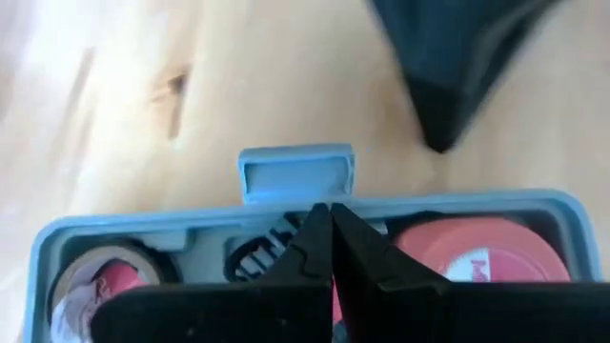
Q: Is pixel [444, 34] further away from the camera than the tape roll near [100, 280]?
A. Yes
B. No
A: B. No
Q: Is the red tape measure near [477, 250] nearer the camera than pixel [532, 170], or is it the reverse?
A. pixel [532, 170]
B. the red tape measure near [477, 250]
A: B. the red tape measure near [477, 250]
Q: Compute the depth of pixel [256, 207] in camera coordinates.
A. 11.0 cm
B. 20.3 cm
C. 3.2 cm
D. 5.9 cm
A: A. 11.0 cm
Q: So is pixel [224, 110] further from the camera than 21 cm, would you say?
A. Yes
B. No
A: B. No
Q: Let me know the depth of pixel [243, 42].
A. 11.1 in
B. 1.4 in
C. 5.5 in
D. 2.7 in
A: C. 5.5 in
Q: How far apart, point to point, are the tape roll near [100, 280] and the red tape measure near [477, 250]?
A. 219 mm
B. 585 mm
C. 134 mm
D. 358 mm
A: C. 134 mm
